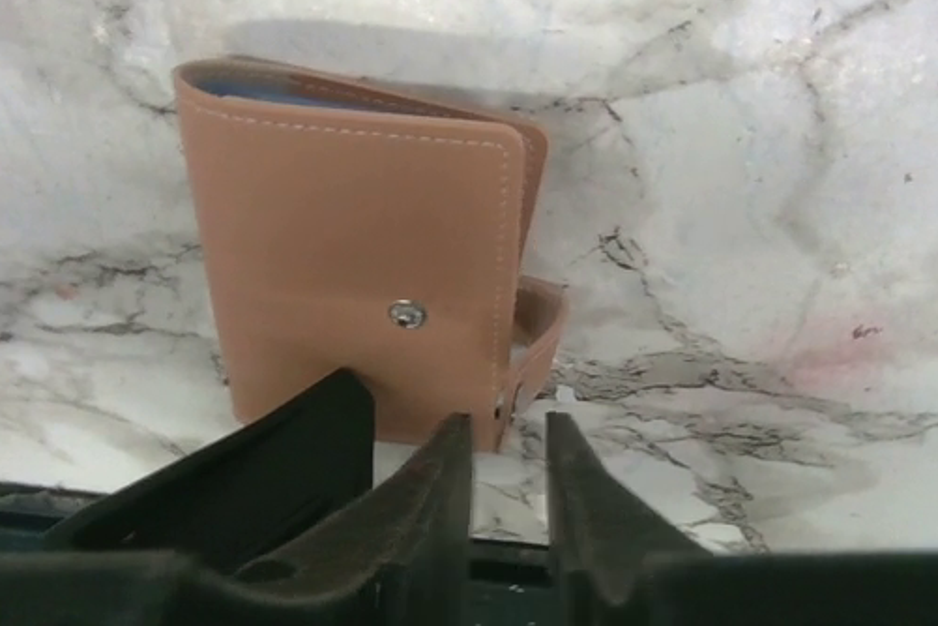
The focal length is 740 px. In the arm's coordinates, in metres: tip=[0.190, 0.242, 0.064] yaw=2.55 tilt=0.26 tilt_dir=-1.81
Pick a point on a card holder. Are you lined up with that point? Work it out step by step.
Card holder: at (366, 208)
Spot straight below the gripper: (531, 294)
Offset right in the picture ≈ -0.032 m
Offset up in the picture ≈ 0.034 m
Picture right, in the arm's axes = (cos(yaw), sin(yaw)) = (cos(2.55), sin(2.55)) = (-0.830, 0.558)
Picture up, in the arm's axes = (-sin(yaw), cos(yaw)) = (-0.558, -0.830)
Move = offset right · picture right + offset up · picture up = -0.032 · (-0.830, 0.558) + 0.034 · (-0.558, -0.830) = (0.008, -0.046) m
Goal = tip + move = (0.190, 0.242) + (0.008, -0.046) = (0.198, 0.196) m
Length of the move = √(0.008² + (-0.046)²) = 0.047 m
Lined up (within 0.02 m)? 0.047 ≥ 0.02, so no
